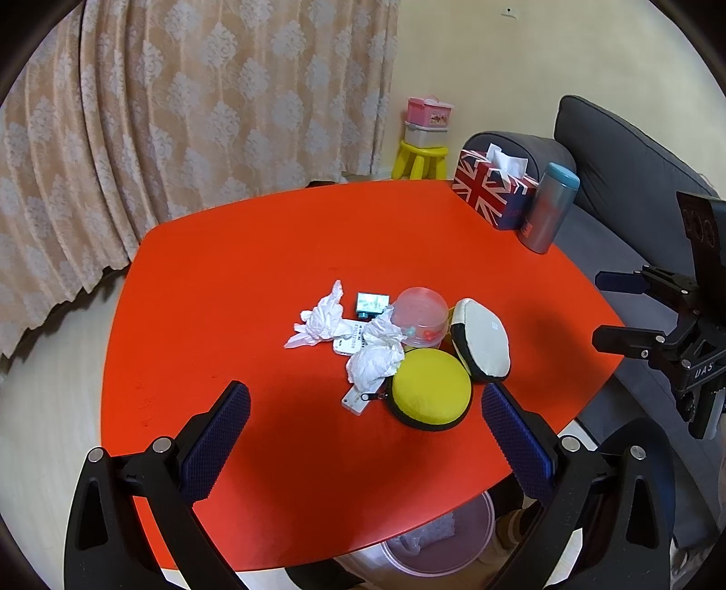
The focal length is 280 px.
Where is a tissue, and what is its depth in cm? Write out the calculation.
Location: (376, 361)
Edge pixels: (359, 392), (393, 324)
Size in the image = sqrt((393 - 359)**2 + (392 - 324)**2) = 76 px
Physical size ~ 6.4 cm
Distance = focal length * physical size / size in the image = 280 * 6.4 / 76 = 23.6 cm
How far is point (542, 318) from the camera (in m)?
0.321
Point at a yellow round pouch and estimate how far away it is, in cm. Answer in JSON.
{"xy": [429, 390], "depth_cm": 21.7}
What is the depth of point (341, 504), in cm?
17.4
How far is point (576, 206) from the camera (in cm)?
78.3
